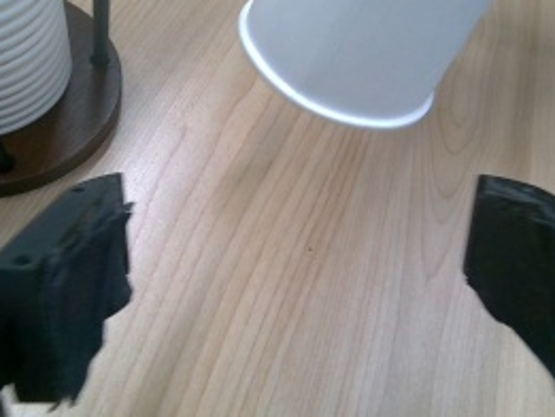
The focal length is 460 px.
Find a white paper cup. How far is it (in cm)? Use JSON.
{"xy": [364, 9], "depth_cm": 12.2}
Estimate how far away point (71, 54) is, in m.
0.204
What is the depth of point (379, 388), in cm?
17.9
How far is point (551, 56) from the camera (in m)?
0.309
